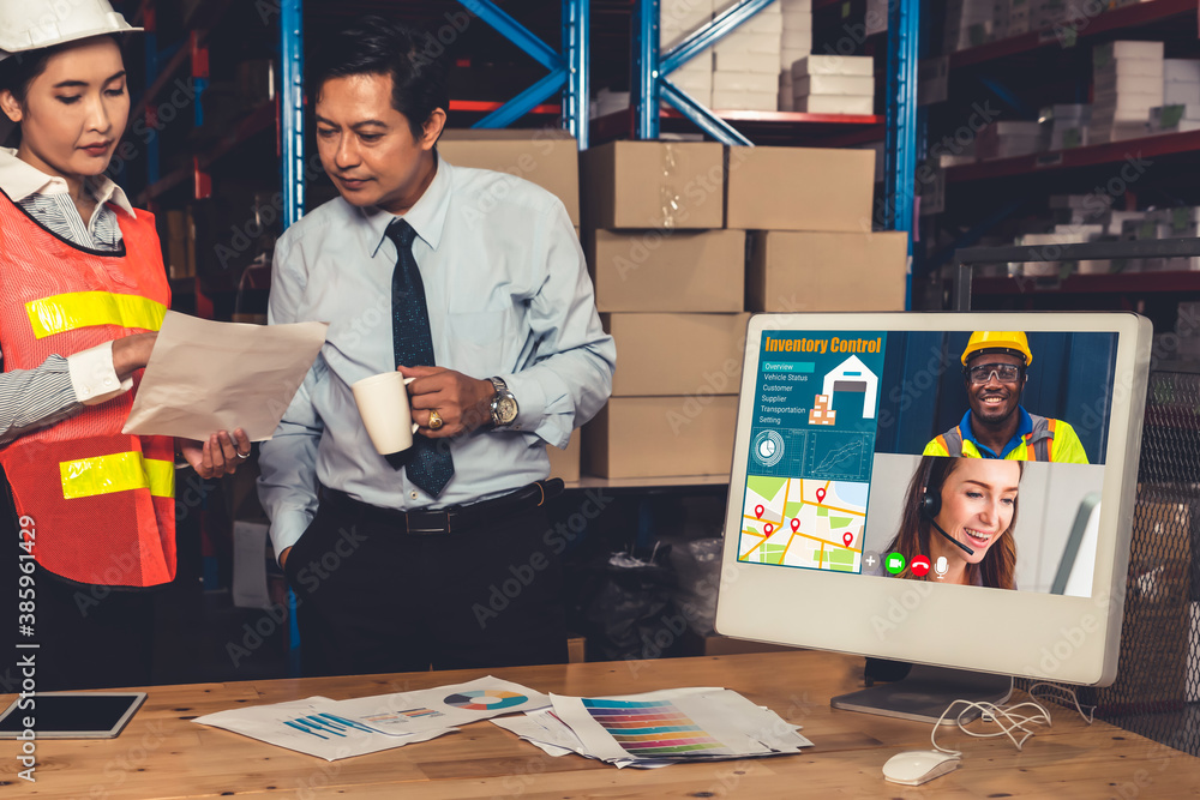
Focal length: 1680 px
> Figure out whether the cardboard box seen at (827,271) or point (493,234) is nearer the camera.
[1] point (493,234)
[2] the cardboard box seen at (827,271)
[1] point (493,234)
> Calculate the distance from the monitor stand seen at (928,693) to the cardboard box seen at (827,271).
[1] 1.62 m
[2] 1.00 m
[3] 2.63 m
[1] 1.62 m
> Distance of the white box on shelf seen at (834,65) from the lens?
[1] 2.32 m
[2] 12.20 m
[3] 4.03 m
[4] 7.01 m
[3] 4.03 m
